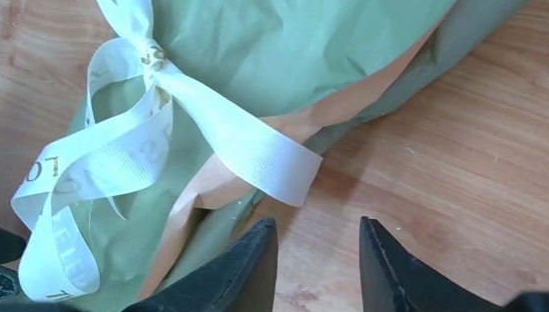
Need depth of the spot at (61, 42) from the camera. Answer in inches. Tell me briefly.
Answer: The estimated depth of the spot at (61, 42) from the camera is 12.1 in.
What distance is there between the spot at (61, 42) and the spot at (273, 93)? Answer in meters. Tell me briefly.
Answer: The Euclidean distance from the spot at (61, 42) to the spot at (273, 93) measures 0.192 m.
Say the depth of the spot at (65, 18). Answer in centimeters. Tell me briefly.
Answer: The spot at (65, 18) is at a depth of 30.9 cm.
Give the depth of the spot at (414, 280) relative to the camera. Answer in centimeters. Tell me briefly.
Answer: The z-distance from the camera to the spot at (414, 280) is 8.6 cm.
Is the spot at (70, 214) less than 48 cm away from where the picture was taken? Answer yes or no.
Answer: Yes.
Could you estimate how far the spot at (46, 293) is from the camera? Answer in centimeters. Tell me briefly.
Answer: The spot at (46, 293) has a depth from the camera of 21.0 cm.
